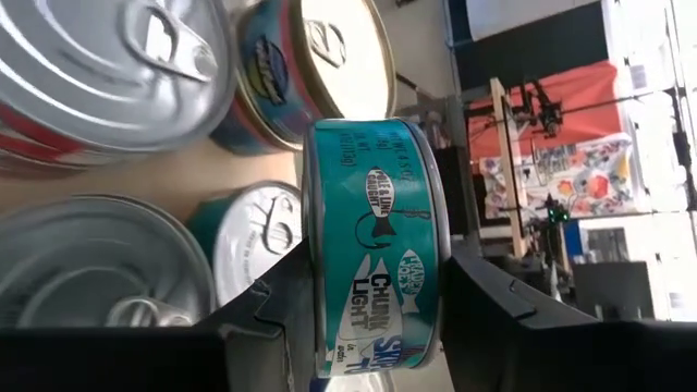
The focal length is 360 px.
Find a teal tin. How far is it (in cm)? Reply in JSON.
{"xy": [374, 201], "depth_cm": 8.9}
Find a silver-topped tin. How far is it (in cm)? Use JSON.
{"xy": [120, 82], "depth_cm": 9.7}
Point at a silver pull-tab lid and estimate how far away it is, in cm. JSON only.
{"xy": [178, 52], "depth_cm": 11.5}
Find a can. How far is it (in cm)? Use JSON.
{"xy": [243, 224], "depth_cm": 16.9}
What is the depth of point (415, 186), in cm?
9.2
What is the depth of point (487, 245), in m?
2.801
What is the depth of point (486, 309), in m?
0.068
